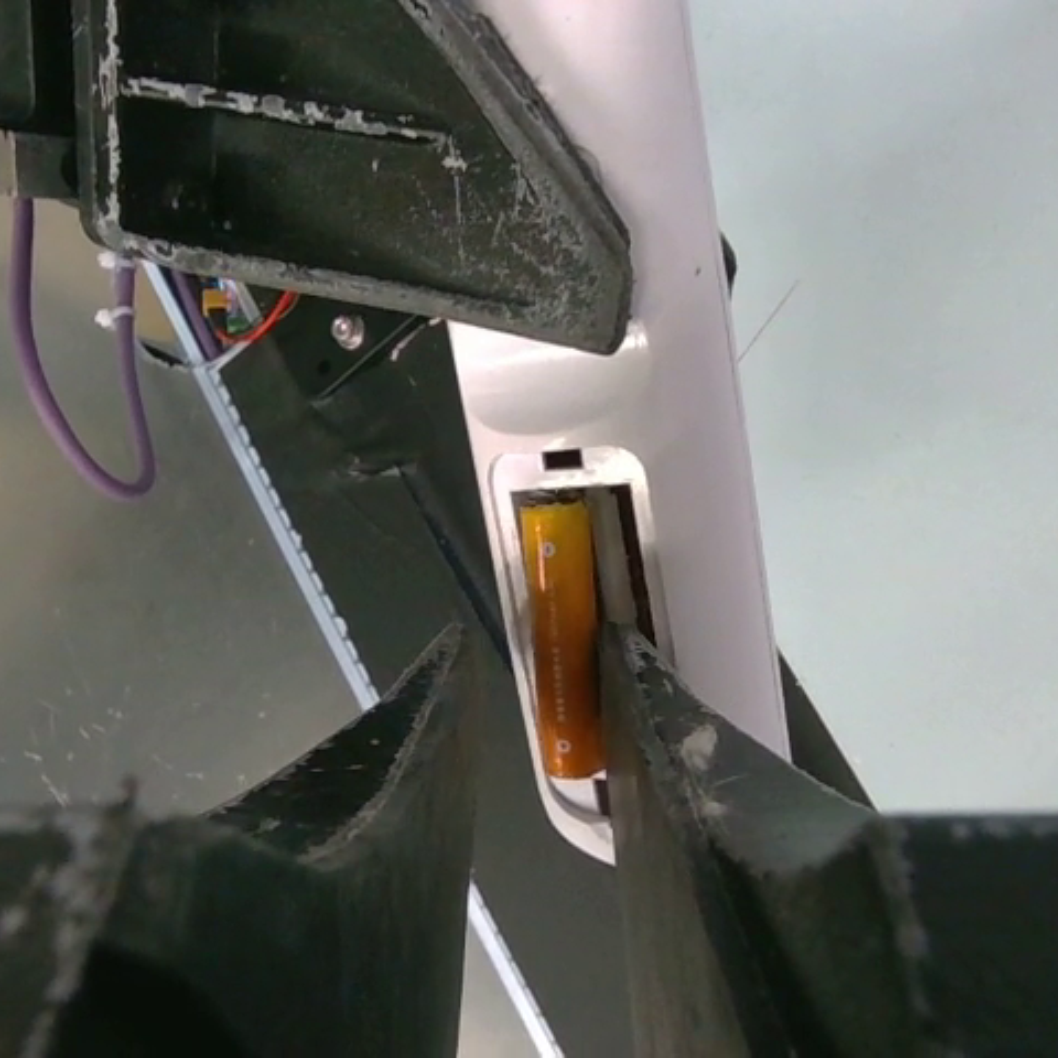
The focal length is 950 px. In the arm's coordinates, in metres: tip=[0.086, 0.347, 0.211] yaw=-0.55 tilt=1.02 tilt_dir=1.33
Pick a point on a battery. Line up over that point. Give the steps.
Battery: pixel (558, 523)
Going straight down, the gripper lands at: (539, 641)
Gap right in the picture ≈ 0.007 m
Gap up in the picture ≈ 0.018 m
Picture right, in the arm's axes = (cos(yaw), sin(yaw)) = (cos(-0.55), sin(-0.55)) = (0.853, -0.523)
Picture up, in the arm's axes = (-sin(yaw), cos(yaw)) = (0.523, 0.853)
Move = gap right * picture right + gap up * picture up = 0.007 * (0.853, -0.523) + 0.018 * (0.523, 0.853) = (0.015, 0.012) m
Goal = tip + move = (0.086, 0.347) + (0.015, 0.012) = (0.101, 0.359) m
Distance to move = sqrt(0.015^2 + 0.012^2) = 0.019 m
Already lined up (within 0.02 m)? 0.019 < 0.02, so yes
